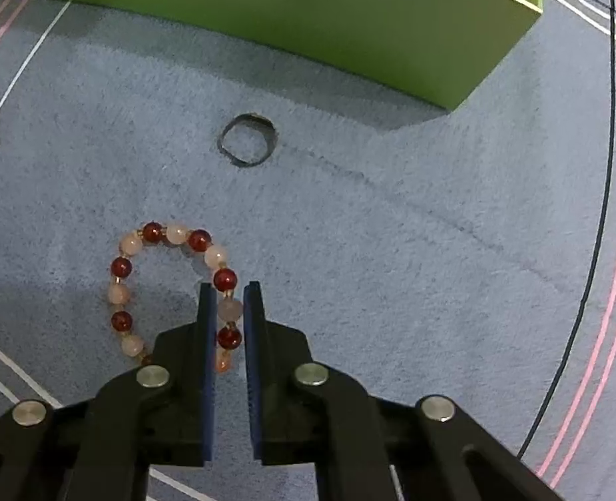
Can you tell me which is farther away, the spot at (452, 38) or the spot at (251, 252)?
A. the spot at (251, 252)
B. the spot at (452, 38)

A

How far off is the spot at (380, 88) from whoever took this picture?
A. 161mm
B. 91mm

A

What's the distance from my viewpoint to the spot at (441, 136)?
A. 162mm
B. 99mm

A

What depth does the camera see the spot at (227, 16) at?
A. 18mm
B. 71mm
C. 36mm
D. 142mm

D

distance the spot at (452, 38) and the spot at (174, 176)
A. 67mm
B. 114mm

B

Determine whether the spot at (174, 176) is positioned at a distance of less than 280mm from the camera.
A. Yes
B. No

A

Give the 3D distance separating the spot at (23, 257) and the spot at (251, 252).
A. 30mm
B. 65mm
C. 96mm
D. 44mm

C

